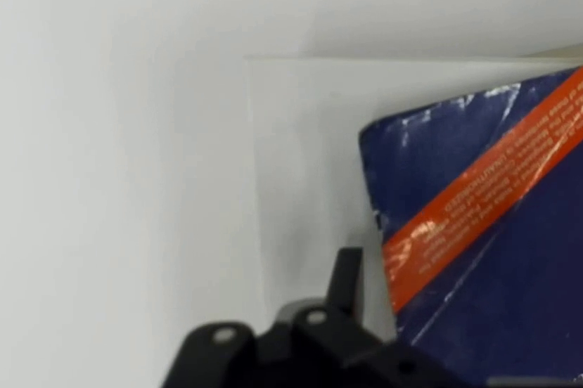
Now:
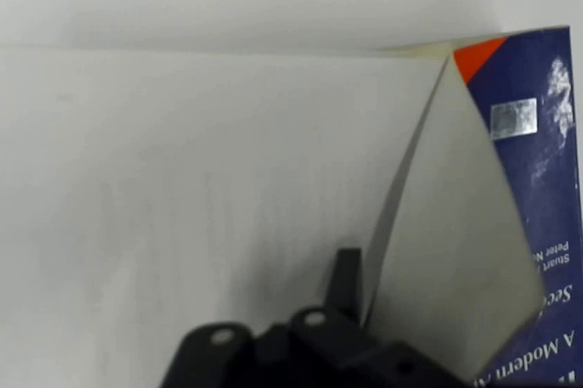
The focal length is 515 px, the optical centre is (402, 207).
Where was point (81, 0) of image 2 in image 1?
[330, 26]
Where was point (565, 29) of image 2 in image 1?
out of view
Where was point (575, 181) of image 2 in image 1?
out of view
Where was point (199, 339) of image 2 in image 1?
on the gripper
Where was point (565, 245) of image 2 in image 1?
out of view
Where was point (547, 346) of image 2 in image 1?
out of view
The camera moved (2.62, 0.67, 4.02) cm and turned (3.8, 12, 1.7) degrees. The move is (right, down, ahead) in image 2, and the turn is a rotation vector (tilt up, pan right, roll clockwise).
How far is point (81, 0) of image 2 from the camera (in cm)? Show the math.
Same point in image 1: (330, 26)
Lens distortion: small
With the camera's turn undone = (330, 26) rotated by (-3.8, -12, -1.7) degrees = (213, 59)
Disparity in x = 213 - 81 = 132 px
Pixels from centre = 213 - 402 = -189 px
Depth = (focal length × move right - pixels from centre × move ahead) / disparity = (515 × 2.62 - (-189) × 4.02) / 132 = (1349.3 - (-759.78)) / 132 = 2109.08 / 132 = 16.0 cm
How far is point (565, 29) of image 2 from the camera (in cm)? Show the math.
Same point in image 1: out of view, so can't triangulate
Depth ≈ 20.4 cm
